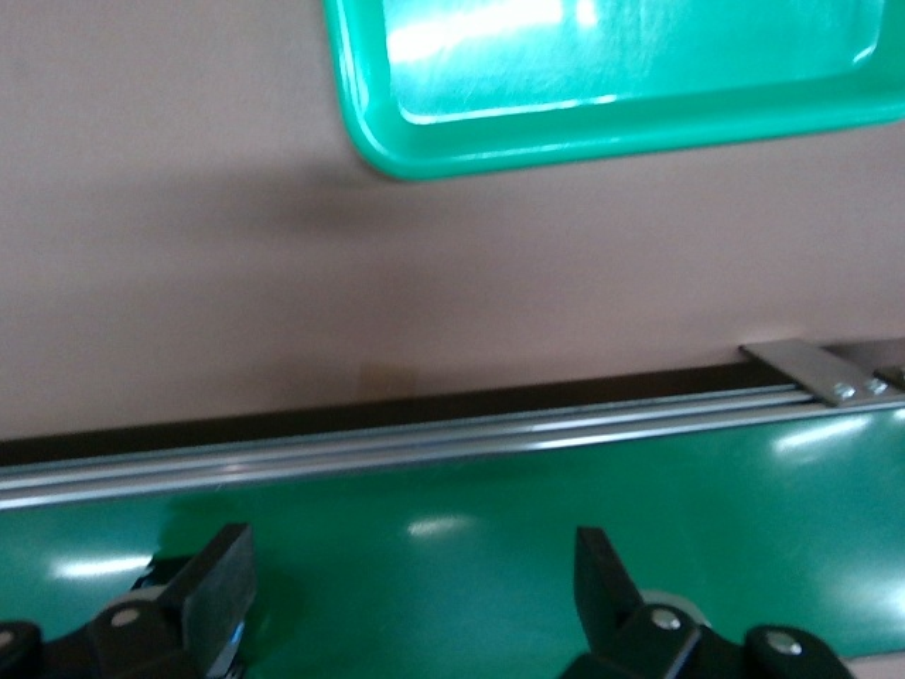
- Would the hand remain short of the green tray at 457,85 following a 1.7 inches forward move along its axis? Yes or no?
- yes
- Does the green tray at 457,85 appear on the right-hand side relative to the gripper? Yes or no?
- yes
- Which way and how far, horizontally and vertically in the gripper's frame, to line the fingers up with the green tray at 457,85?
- right: 0.5 inches / up: 6.3 inches
